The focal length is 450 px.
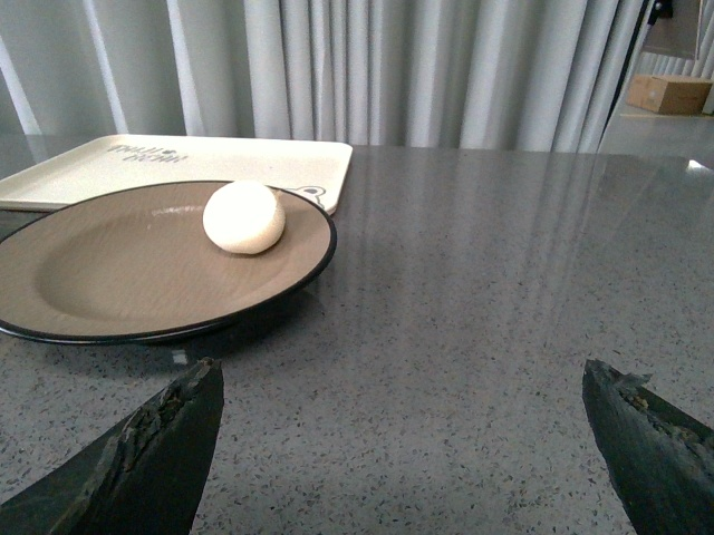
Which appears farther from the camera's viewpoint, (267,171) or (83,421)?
(267,171)

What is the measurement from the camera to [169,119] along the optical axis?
74.3 cm

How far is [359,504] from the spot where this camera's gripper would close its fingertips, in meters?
0.12

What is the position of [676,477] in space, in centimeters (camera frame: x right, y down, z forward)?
(5.4, 3.4, 7.4)

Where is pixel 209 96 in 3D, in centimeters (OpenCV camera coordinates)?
(-23.1, -27.6, 68.9)

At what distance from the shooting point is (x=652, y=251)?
1.353 ft

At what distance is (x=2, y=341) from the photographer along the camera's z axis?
11.10 inches

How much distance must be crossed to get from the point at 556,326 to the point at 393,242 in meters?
0.16

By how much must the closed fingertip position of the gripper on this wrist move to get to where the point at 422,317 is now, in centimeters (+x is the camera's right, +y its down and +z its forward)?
(3.8, 0.9, 21.4)

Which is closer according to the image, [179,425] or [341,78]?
[179,425]

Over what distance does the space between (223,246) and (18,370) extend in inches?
5.66

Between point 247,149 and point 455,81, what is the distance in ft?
1.11

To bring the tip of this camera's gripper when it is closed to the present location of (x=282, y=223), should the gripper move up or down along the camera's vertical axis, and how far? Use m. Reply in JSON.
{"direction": "up", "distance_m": 0.059}

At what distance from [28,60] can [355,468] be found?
31.90 inches

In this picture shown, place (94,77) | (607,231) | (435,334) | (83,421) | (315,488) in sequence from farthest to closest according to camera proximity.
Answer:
1. (94,77)
2. (607,231)
3. (435,334)
4. (83,421)
5. (315,488)

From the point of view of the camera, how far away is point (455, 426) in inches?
9.08

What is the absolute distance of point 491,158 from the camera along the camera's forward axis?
670 mm

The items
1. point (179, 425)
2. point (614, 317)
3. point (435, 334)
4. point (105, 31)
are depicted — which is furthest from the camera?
point (105, 31)

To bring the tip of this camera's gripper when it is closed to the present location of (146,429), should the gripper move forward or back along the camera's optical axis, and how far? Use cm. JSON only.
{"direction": "back", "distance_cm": 2.7}

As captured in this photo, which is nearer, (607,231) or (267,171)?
(607,231)

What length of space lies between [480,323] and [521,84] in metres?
0.53

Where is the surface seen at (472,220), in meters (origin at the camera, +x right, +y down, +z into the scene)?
(0.121, -0.056, 0.466)

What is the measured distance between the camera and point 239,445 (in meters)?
0.22

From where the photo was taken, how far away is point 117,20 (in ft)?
2.10

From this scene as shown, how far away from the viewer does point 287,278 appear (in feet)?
0.90

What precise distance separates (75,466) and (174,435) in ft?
0.05

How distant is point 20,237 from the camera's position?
0.987 feet
